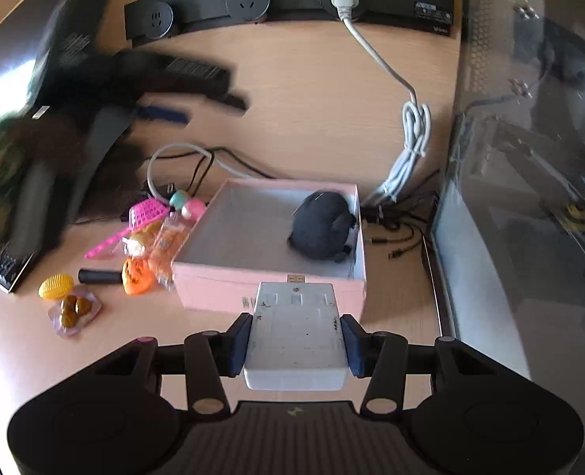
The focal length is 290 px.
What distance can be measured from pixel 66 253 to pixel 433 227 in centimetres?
60.0

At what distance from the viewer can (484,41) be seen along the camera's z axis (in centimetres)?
21.3

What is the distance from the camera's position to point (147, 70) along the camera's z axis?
146 mm

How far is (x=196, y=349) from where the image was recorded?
3.26 inches

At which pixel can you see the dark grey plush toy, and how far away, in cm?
(323, 225), 36.7 cm

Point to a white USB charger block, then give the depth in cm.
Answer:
[296, 328], 12.3 cm

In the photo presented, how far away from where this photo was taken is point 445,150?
389mm

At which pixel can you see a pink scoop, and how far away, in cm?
(145, 213), 41.8 cm

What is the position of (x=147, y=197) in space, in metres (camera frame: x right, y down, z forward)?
(-0.260, -0.073, 0.479)

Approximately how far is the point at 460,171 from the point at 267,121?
28.9 centimetres

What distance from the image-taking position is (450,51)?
0.306 meters

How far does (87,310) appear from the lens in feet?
1.019

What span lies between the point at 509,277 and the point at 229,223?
36.9 centimetres

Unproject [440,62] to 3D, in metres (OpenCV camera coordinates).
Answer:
(0.205, -0.248, 0.322)

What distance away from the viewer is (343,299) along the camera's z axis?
28.9 cm

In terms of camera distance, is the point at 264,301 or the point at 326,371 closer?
the point at 326,371

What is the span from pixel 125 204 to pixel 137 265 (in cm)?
19.1

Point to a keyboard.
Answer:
(3, 268)

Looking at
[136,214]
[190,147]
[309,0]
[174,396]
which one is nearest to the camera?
[174,396]

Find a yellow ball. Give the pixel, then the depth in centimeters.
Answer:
[56, 286], 31.6 centimeters

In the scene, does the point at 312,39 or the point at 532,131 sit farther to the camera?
the point at 312,39

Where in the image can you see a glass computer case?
(528, 181)

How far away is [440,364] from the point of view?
0.070 meters
